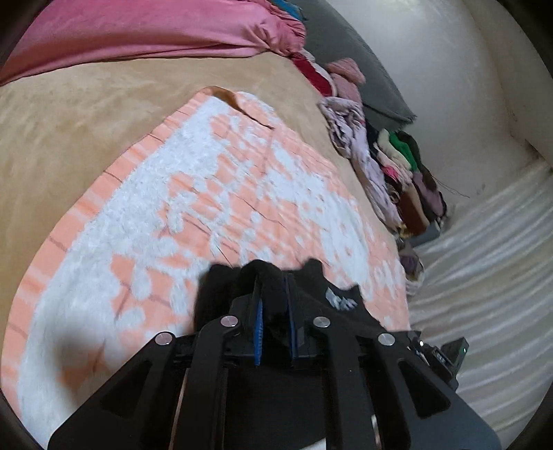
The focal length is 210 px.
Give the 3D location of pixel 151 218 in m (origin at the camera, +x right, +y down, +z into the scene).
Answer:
(-0.102, -0.008, 0.156)

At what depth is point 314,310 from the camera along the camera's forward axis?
0.084 meters

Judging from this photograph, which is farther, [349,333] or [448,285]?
[448,285]

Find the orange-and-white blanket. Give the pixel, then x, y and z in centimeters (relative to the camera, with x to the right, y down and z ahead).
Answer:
[194,193], at (-8.1, -3.5, 20.0)

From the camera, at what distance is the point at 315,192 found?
417 mm

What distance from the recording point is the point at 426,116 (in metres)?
1.559

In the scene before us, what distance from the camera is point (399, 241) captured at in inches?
64.58

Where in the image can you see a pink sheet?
(138,31)

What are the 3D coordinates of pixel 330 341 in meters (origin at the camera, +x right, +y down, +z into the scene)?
(0.019, 0.039, 0.064)

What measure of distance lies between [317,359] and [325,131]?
81.9 cm

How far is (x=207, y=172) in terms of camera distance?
0.225 metres

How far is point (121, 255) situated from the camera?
0.127 meters

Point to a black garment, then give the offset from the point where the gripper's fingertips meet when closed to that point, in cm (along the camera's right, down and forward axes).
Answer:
(221, 287), offset (-4.3, 1.3, 3.3)

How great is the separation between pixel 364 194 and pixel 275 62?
744 millimetres

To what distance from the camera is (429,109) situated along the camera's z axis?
1500 millimetres

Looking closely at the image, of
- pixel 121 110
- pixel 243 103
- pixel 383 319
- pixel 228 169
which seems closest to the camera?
pixel 121 110

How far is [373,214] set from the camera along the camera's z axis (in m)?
0.778

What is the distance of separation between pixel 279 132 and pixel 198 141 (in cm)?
22.4

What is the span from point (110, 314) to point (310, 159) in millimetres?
478

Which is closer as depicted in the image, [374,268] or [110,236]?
[110,236]
